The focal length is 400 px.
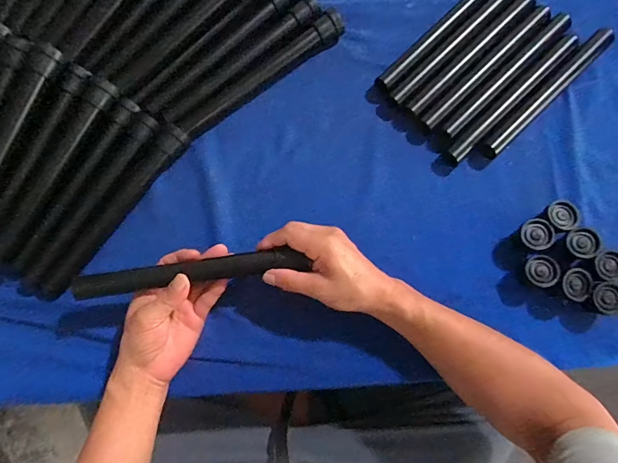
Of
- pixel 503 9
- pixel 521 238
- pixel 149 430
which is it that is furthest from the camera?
pixel 503 9

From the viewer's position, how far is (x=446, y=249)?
489 millimetres

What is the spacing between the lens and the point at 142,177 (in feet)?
1.648

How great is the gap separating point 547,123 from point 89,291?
572 millimetres

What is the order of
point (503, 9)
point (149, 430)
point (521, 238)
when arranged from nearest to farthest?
point (149, 430) < point (521, 238) < point (503, 9)

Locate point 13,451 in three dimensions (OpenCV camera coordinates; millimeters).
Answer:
(-817, 610, 1035)

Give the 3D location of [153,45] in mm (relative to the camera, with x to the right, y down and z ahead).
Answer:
(-198, -234, 511)

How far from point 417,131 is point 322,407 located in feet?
1.311

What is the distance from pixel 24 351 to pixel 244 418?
11.20 inches

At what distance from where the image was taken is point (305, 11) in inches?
20.59

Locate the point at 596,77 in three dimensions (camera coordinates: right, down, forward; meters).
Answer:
(0.357, -0.190, 0.514)

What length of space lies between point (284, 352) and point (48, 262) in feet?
0.995

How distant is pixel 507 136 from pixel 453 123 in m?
0.065

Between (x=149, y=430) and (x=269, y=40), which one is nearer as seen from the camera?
(x=149, y=430)

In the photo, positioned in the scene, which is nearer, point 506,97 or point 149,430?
point 149,430

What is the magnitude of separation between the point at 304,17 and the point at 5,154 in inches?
15.57

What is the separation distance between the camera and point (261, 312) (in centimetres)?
45.5

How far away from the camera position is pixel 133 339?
15.30 inches

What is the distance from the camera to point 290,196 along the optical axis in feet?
1.643

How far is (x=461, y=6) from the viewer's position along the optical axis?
1.703 feet

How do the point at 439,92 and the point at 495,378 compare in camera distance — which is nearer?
the point at 495,378

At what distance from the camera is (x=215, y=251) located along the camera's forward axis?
1.402ft

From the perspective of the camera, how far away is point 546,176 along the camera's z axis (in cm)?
49.0
